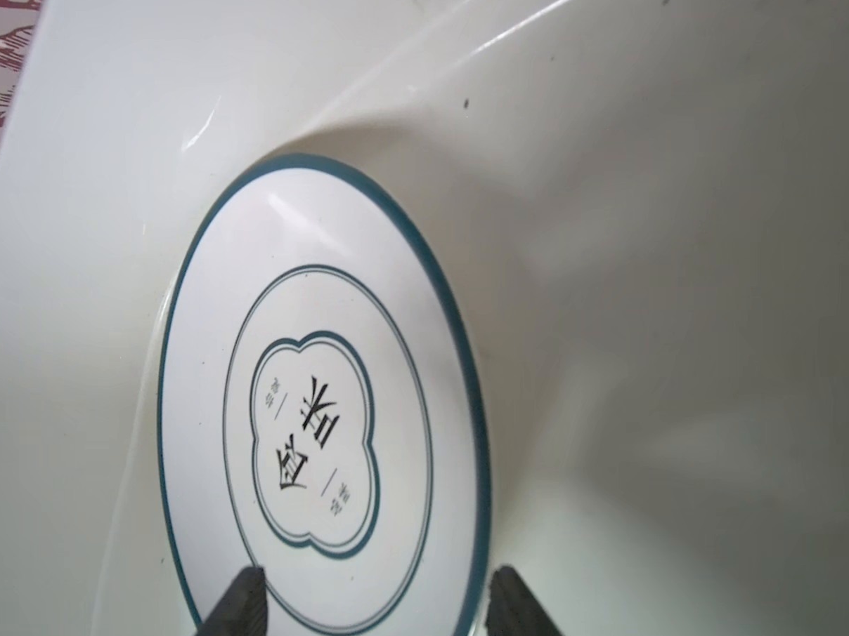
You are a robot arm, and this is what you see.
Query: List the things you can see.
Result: A teal-rimmed white plate, a glossy white surface, dark gripper fingertips
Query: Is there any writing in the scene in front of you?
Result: Yes, there is.
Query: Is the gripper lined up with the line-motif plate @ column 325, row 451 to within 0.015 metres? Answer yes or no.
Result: no
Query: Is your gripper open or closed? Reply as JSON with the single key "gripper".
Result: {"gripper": "open"}
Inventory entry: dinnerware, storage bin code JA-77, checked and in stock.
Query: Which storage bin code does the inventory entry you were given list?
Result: JA-77
